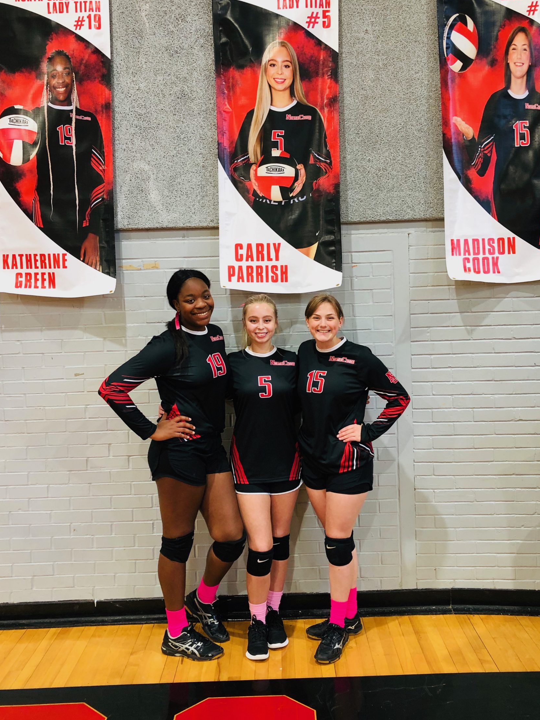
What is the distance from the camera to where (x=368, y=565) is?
340 centimetres

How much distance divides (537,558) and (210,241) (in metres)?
2.55

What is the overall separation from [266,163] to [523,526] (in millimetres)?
2481

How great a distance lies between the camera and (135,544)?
11.2 feet

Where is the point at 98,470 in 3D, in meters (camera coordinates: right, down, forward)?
(-0.97, 0.62, 3.39)

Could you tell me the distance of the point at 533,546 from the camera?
3371 millimetres

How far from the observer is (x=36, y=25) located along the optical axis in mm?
3170

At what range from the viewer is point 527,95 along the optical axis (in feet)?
10.4

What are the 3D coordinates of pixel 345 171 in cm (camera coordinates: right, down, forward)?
(41, -103, 325)

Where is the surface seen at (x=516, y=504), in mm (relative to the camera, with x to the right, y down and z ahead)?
(1389, 813, 3367)

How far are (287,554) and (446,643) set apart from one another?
3.00 ft

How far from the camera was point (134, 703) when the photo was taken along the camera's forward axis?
269 cm

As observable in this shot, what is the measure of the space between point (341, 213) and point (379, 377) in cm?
96

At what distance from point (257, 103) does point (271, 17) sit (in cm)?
45

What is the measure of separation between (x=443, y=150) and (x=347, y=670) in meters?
2.69

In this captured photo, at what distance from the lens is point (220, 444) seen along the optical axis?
10.2ft

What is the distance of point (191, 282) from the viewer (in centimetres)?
291

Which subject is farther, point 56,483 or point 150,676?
point 56,483

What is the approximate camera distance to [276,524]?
3.08 m
